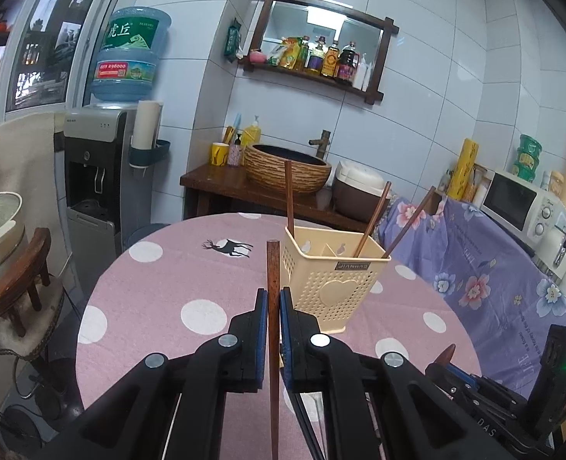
**Does the surface at (358, 218) or the surface at (360, 93) sit farther from the camera?**
The surface at (360, 93)

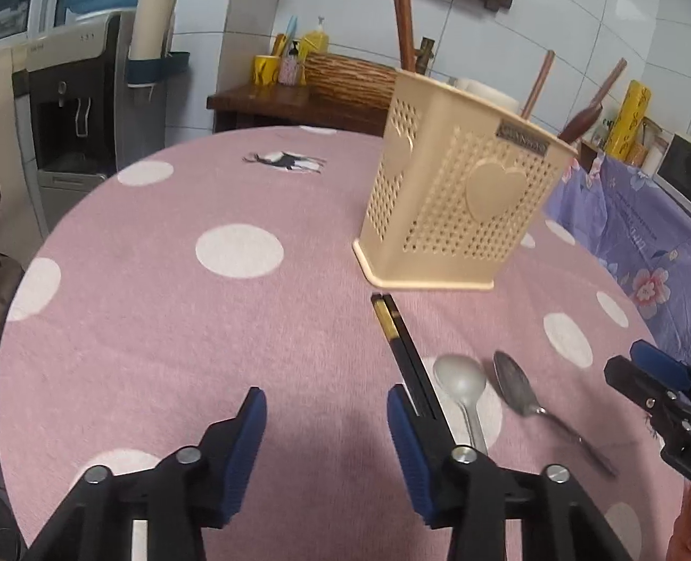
**Does the surface at (485, 481) or the surface at (395, 479) sit farther from the camera?**
The surface at (395, 479)

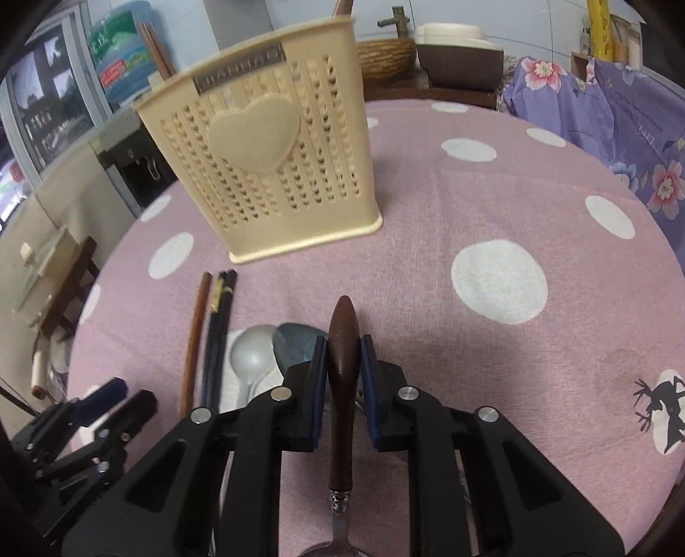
**Does the surface at (256, 377) or the surface at (136, 262) sit farther from the camera?**
The surface at (136, 262)

